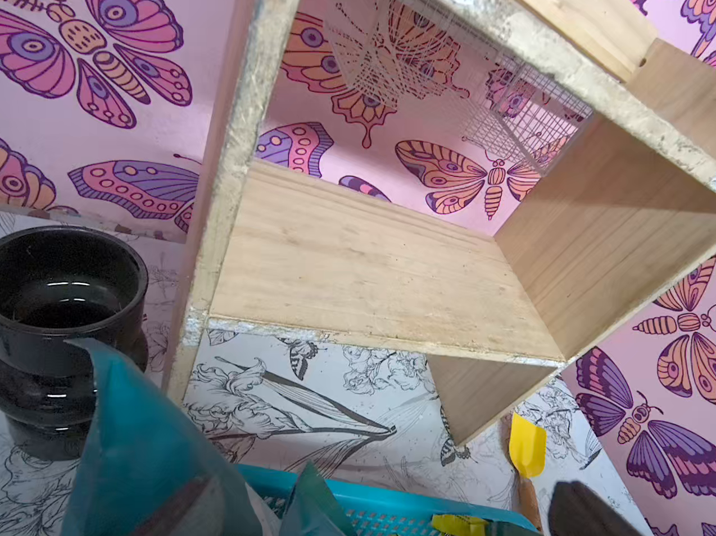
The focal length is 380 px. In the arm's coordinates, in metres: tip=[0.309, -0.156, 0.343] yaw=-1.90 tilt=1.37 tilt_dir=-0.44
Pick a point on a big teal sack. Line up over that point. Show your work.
Big teal sack: at (148, 451)
Going straight down, the gripper lands: below the picture
Gap right in the picture ≈ -0.062 m
Gap up in the picture ≈ 0.029 m
Picture right, in the arm's axes = (cos(yaw), sin(yaw)) = (cos(-1.90), sin(-1.90)) = (-0.323, -0.946)
Picture up, in the arm's axes = (-sin(yaw), cos(yaw)) = (0.946, -0.323)
Move = gap right * picture right + gap up * picture up = -0.062 * (-0.323, -0.946) + 0.029 * (0.946, -0.323) = (0.047, 0.049) m
Target = tip + move = (0.309, -0.156) + (0.047, 0.049) = (0.356, -0.107) m
Length of the move = sqrt(0.047^2 + 0.049^2) = 0.068 m
Lined up to begin with (within 0.02 m)? 0.068 >= 0.02, so no
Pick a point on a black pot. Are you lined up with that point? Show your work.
Black pot: at (58, 280)
Going straight down, the gripper lands: below the picture
Gap right in the picture ≈ -0.182 m
Gap up in the picture ≈ 0.182 m
Picture right, in the arm's axes = (cos(yaw), sin(yaw)) = (cos(-1.90), sin(-1.90)) = (-0.323, -0.946)
Picture up, in the arm's axes = (-sin(yaw), cos(yaw)) = (0.946, -0.323)
Move = gap right * picture right + gap up * picture up = -0.182 * (-0.323, -0.946) + 0.182 * (0.946, -0.323) = (0.231, 0.113) m
Target = tip + move = (0.309, -0.156) + (0.231, 0.113) = (0.540, -0.043) m
Length of the move = sqrt(0.231^2 + 0.113^2) = 0.257 m
Lined up (within 0.02 m)? 0.257 >= 0.02, so no
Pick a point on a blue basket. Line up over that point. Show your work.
Blue basket: at (384, 512)
Going straight down, the gripper lands: below the picture
Gap right in the picture ≈ 0.117 m
Gap up in the picture ≈ 0.097 m
Picture right, in the arm's axes = (cos(yaw), sin(yaw)) = (cos(-1.90), sin(-1.90)) = (-0.323, -0.946)
Picture up, in the arm's axes = (-sin(yaw), cos(yaw)) = (0.946, -0.323)
Move = gap right * picture right + gap up * picture up = 0.117 * (-0.323, -0.946) + 0.097 * (0.946, -0.323) = (0.054, -0.142) m
Target = tip + move = (0.309, -0.156) + (0.054, -0.142) = (0.363, -0.298) m
Length of the move = sqrt(0.054^2 + (-0.142)^2) = 0.152 m
Lined up to begin with (within 0.02 m)? 0.152 >= 0.02, so no
